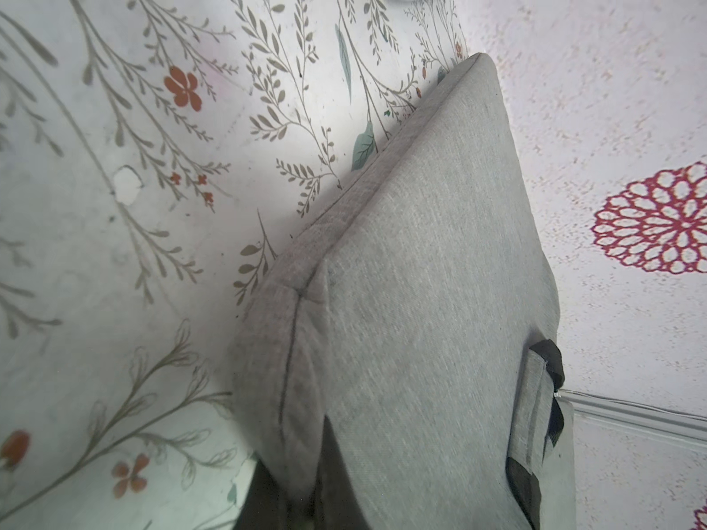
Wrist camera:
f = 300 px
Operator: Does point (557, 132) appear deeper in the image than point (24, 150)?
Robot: yes
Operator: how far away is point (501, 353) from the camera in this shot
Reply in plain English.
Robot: The camera is 26.0 cm from point (501, 353).
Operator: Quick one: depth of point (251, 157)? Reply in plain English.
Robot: Roughly 12.7 cm.
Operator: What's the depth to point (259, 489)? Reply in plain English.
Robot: It's roughly 5.9 cm from the lens.
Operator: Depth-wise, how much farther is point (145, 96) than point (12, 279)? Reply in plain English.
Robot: Depth difference is 2.7 cm.
